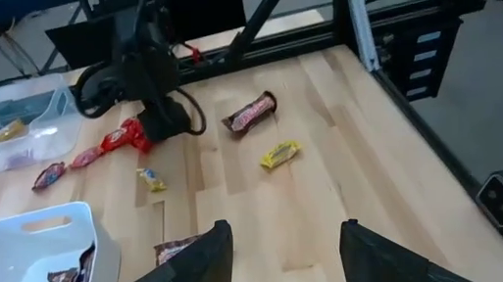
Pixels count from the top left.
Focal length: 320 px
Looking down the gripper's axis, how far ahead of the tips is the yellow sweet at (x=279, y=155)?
32.6 cm
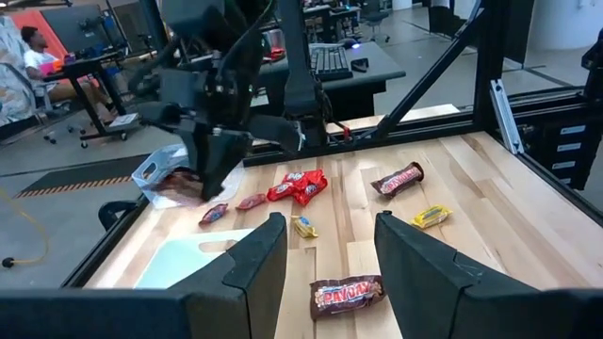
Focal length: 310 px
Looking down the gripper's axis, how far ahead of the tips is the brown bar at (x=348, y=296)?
17.1 cm
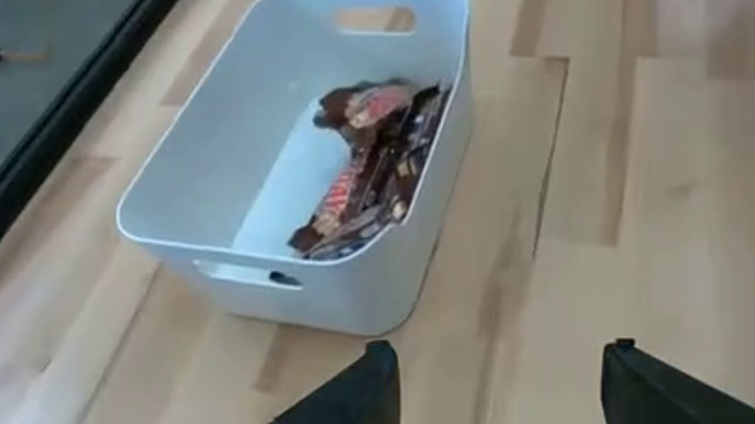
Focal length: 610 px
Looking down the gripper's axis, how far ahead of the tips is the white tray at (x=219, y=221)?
24.4 cm
